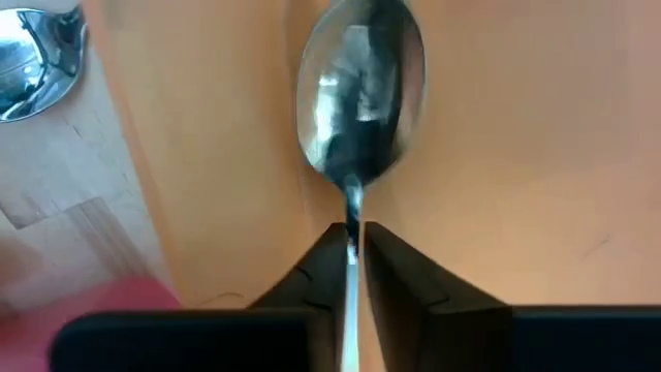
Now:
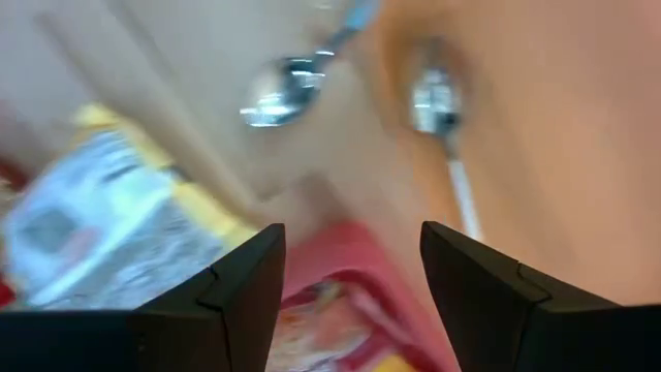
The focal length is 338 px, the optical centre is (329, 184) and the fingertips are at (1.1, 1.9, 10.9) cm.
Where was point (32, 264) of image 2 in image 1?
out of view
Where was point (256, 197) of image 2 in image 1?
[7, 220]
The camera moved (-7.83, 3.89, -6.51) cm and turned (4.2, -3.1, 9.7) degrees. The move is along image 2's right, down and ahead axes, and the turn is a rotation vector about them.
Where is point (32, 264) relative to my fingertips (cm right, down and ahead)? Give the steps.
Match in image 1: out of view, so can't triangulate
Depth ≈ 18.2 cm
Right of the camera ≈ -16.3 cm
Down from the camera ≈ 4.4 cm
Offset = (right, down, depth) − fingertips = (-16.3, 4.4, 18.2) − (1.1, 1.9, 10.9) = (-17.4, 2.5, 7.3) cm
Would the fingertips close on that exact spot? no
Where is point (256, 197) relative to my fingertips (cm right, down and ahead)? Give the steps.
Match in image 1: (7, 220)
Lens distortion: small
Without the rotation = (7, 220) rotated by (-4.2, 3.1, -9.7) degrees = (48, 294)
Disparity in x = 48 − 256 = -208 px
Pixels from centre = 48 − 329 = -281 px
Depth = (focal length × move right − pixels from centre × move ahead) / disparity = (338 × (-7.83) − (-281) × (-6.51)) / (-208) = (-2646.54 − 1829.31) / (-208) = -4475.85 / (-208) = 21.5 cm
Right of the camera = (x − centre x) × depth / focal length = (256 − 329) × 21.5 / 338 = -4.6 cm
Down from the camera = (y − centre y) × depth / focal length = (197 − 184) × 21.5 / 338 = 0.8 cm
Offset = (right, down, depth) − fingertips = (-4.6, 0.8, 21.5) − (1.1, 1.9, 10.9) = (-5.7, -1.1, 10.6) cm
Would the fingertips close on that exact spot? no
